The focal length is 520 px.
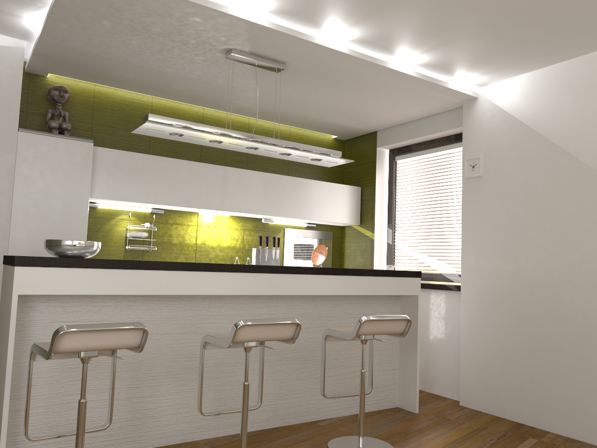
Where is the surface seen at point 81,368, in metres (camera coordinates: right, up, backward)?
(-1.24, -0.83, -2.95)

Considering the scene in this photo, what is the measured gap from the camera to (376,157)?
574 cm

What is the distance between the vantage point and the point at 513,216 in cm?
416

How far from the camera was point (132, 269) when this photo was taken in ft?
9.60

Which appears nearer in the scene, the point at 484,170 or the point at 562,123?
the point at 562,123

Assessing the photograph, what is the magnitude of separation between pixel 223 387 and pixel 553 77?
3.35 m

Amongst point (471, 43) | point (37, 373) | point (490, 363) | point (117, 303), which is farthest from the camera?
point (490, 363)

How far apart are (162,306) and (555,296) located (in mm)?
2808

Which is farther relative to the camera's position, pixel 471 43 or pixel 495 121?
pixel 495 121

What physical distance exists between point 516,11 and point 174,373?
3.09 metres

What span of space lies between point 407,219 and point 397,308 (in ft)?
4.72

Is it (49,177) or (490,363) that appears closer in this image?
(49,177)

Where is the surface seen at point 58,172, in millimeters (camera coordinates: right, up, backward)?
(-1851, 393, -3988)

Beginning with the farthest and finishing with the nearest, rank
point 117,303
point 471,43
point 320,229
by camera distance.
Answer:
point 320,229
point 471,43
point 117,303

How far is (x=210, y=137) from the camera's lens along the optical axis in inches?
139

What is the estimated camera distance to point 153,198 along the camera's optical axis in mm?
4531

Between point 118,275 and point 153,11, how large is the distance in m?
1.63

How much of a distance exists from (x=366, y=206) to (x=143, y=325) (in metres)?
3.83

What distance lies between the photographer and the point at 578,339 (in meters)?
3.66

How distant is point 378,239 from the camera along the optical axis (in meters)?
5.70

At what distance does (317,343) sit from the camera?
3879 millimetres

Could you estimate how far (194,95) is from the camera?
4.75 meters

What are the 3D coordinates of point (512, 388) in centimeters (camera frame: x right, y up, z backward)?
(168, -128, -405)
